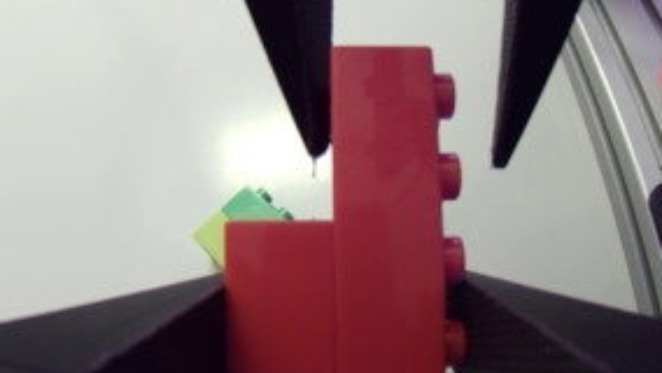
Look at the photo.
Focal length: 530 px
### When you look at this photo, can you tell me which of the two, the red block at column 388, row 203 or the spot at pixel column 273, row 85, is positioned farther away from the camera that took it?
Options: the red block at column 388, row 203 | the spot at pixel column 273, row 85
the spot at pixel column 273, row 85

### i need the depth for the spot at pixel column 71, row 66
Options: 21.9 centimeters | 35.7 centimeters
35.7 centimeters

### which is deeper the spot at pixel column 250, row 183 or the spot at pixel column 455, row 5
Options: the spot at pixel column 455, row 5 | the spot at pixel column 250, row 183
the spot at pixel column 455, row 5

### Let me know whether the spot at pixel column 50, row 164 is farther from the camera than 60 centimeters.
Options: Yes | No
No

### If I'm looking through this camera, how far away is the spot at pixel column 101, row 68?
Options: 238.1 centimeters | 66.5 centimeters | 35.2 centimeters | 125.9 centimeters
35.2 centimeters

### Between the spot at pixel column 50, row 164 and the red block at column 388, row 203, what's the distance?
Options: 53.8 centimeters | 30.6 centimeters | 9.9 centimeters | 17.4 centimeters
30.6 centimeters

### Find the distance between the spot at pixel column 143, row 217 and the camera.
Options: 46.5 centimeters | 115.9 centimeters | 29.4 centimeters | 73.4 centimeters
29.4 centimeters

